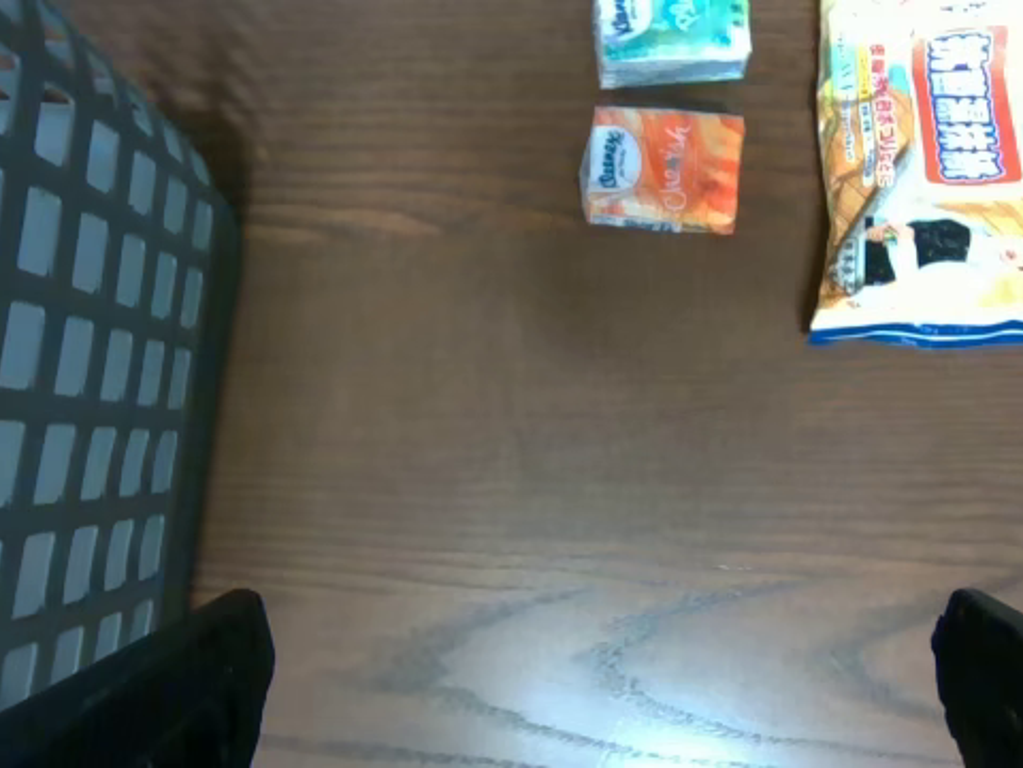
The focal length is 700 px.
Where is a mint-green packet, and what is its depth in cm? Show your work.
Pixel: (668, 41)
Endpoints: (597, 45), (748, 38)
Size in the image = √((748 − 597)² + (45 − 38)²) = 151 px
Physical size ≈ 7.2 cm
Distance = focal length × physical size / size in the image = 700 × 7.2 / 151 = 33.4 cm
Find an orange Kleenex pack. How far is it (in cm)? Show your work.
Pixel: (663, 152)
Endpoints: (583, 163), (738, 176)
Size in the image = √((738 − 583)² + (176 − 163)²) = 156 px
Physical size ≈ 7.3 cm
Distance = focal length × physical size / size in the image = 700 × 7.3 / 156 = 32.8 cm
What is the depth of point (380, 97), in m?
0.36
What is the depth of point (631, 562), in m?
0.33
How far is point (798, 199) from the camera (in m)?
0.35
